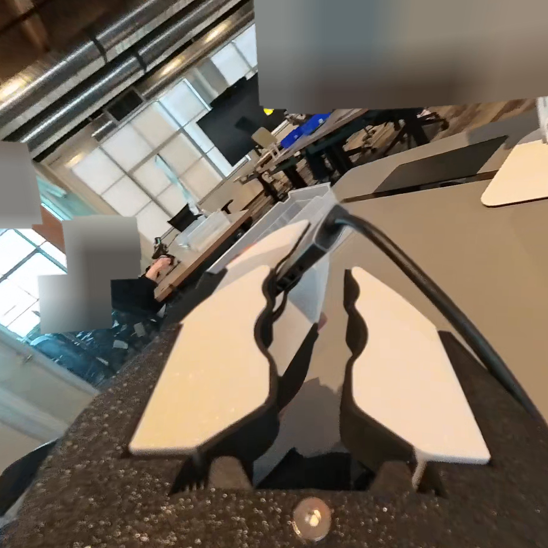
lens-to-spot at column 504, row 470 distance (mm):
55
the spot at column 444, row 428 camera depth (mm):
63
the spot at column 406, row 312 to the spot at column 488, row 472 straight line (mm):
49
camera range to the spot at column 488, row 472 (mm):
55
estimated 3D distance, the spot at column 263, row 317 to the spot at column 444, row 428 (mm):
56
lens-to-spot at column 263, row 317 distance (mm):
99
